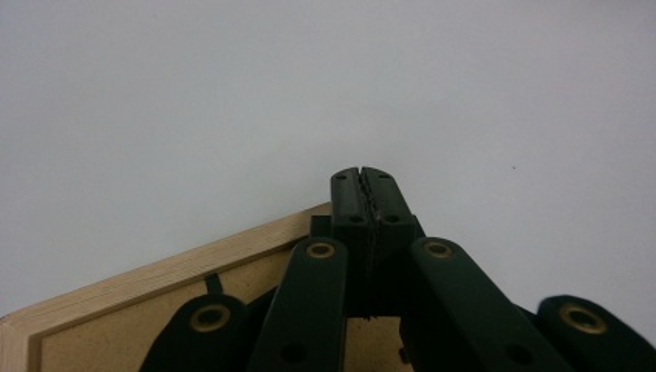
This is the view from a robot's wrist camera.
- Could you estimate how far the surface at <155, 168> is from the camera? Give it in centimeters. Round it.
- It's about 16 cm away.
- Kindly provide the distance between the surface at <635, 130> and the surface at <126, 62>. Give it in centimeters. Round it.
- That's roughly 27 cm.
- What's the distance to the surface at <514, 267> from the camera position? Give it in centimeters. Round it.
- Depth: 13 cm.
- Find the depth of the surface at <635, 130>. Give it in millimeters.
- It's 162 mm away.
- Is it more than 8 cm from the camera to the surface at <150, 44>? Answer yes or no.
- Yes.
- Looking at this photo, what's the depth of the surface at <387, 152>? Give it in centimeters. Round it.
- Its depth is about 16 cm.
